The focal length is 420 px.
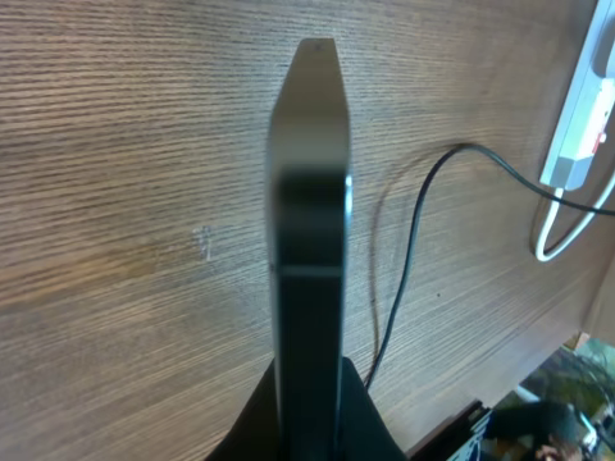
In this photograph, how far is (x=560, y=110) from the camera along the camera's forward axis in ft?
1.19

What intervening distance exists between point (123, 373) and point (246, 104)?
0.13m

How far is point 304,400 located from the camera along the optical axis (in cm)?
6.1

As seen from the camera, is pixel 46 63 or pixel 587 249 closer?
pixel 46 63

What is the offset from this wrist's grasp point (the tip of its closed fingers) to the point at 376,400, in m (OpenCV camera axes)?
(0.059, 0.115, 0.266)

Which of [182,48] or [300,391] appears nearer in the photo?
[300,391]

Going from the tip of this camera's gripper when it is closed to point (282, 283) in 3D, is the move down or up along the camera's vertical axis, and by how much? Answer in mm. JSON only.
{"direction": "up", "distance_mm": 27}

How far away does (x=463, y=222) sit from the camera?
330 mm

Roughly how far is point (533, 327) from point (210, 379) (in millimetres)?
509

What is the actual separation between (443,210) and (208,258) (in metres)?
0.19

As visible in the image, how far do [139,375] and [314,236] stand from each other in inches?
7.11

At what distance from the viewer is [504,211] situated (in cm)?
36.9

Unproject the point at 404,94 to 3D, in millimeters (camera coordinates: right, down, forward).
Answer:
(54, -77, 233)

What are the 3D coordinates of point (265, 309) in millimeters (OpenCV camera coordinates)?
(-23, 44, 231)

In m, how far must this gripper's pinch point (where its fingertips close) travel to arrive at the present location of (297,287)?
0.05

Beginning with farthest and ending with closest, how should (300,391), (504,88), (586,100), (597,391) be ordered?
1. (597,391)
2. (586,100)
3. (504,88)
4. (300,391)

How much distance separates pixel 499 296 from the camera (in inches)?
17.43

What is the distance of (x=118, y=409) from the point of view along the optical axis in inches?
7.75

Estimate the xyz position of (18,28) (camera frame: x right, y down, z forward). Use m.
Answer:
(-0.085, -0.059, 0.122)

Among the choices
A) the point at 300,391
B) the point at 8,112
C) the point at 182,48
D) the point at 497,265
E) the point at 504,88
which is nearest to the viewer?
the point at 300,391

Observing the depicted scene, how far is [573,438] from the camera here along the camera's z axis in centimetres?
158.1

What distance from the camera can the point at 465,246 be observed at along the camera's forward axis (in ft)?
1.15

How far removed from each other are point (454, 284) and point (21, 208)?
324 mm

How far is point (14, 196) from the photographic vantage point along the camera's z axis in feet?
0.45

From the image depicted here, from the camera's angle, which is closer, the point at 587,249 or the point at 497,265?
the point at 497,265

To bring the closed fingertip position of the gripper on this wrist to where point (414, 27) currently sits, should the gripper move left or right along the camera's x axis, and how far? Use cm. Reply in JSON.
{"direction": "right", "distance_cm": 5.6}

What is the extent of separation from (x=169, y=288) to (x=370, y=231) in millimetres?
129
